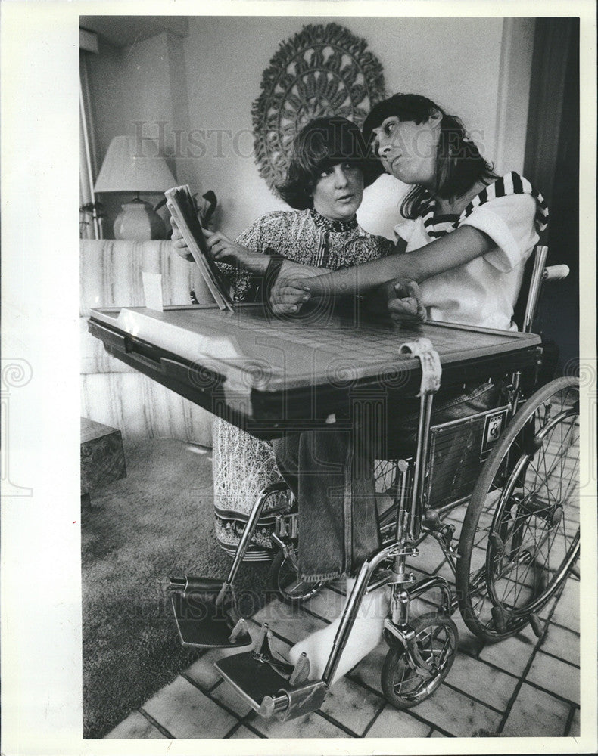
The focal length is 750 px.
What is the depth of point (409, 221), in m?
1.577
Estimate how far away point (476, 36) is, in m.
1.505
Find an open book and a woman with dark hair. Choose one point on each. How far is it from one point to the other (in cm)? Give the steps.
Open book: at (196, 241), depth ≈ 157.5 cm
Woman with dark hair: at (453, 284), depth ≈ 157.5 cm
Gap in the image plane ≈ 54.4 cm
Depth gap = 157.5 - 157.5 = 0.0 cm
Straight-line distance = √(gap in the image plane² + depth gap²) = √(54.4² + 0.0²) = 54.4 cm
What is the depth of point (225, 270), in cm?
162.9
